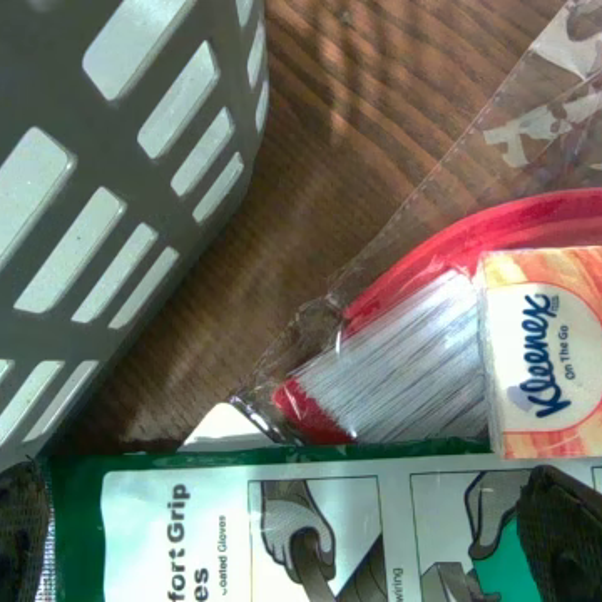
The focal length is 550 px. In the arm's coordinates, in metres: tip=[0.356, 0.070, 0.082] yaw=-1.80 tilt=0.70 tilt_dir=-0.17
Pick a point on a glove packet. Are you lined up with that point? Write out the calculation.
Glove packet: pixel (196, 522)
Where the gripper would land if it went straight down: (293, 470)
Error right in the picture ~ -0.030 m
Error up in the picture ~ -0.016 m
Picture right, in the arm's axes = (cos(yaw), sin(yaw)) = (cos(-1.80), sin(-1.80)) = (-0.227, -0.974)
Picture up, in the arm's axes = (-sin(yaw), cos(yaw)) = (0.974, -0.227)
Move = error right * picture right + error up * picture up = -0.030 * (-0.227, -0.974) + (-0.016) * (0.974, -0.227) = (-0.009, 0.033) m
Target = tip + move = (0.356, 0.070) + (-0.009, 0.033) = (0.347, 0.103) m
Length of the move = sqrt((-0.009)**2 + 0.033**2) = 0.034 m
Lined up (within 0.02 m)? 0.034 >= 0.02, so no
